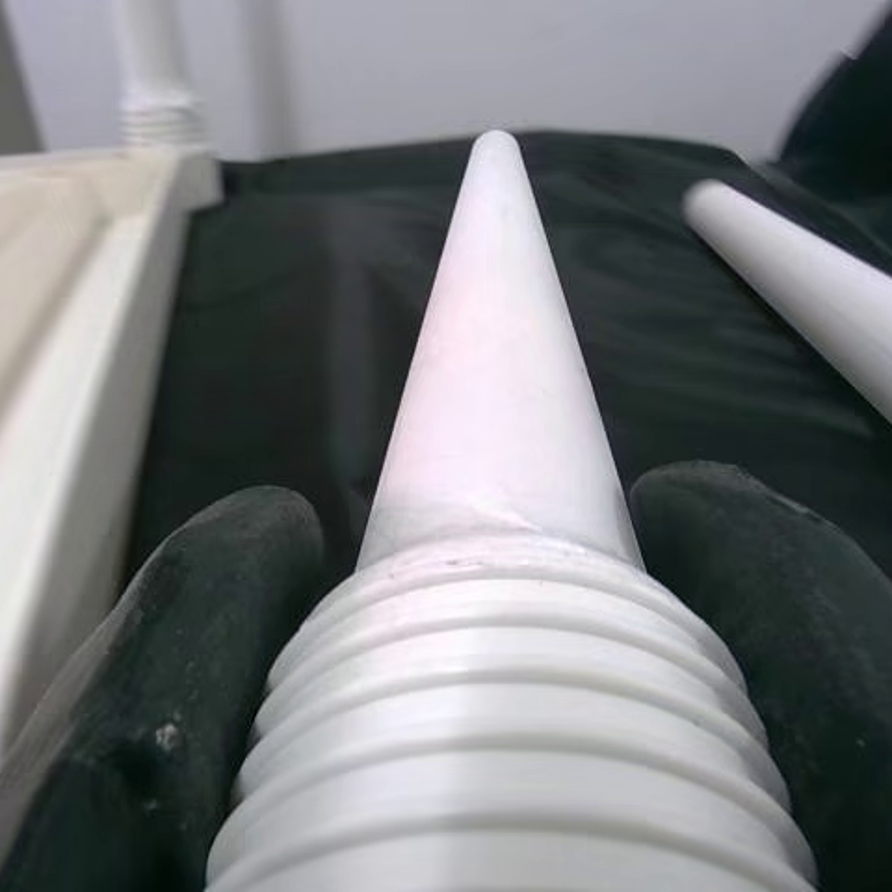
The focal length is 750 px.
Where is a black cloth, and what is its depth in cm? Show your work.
Position in the image: (108, 800)
Opposite edges: (67, 665), (239, 762)
Size in pixels = sqrt((239 - 67)**2 + (762 - 665)**2) = 197 px
Physical size ~ 1.6 cm
Depth = focal length * physical size / size in pixels = 750 * 1.6 / 197 = 6.1 cm
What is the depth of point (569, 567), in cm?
6.7
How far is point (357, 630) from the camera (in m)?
0.06
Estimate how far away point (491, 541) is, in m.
0.07
